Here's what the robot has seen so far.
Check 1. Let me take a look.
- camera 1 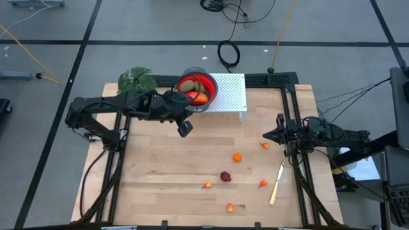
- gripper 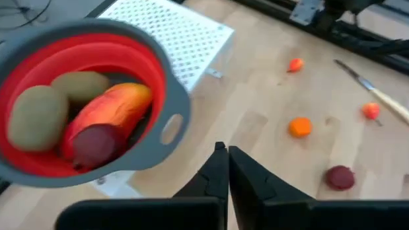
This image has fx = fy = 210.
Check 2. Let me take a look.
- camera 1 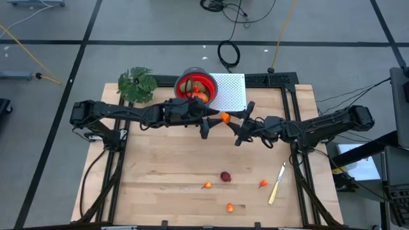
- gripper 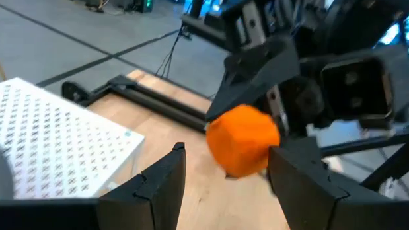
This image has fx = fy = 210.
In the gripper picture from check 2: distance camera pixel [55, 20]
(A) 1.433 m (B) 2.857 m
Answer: B
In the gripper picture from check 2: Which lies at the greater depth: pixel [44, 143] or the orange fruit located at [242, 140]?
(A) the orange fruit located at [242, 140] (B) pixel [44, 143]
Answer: B
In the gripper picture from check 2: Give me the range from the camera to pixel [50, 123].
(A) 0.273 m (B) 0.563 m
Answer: A
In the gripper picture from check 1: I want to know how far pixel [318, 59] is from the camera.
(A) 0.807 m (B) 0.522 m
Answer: B
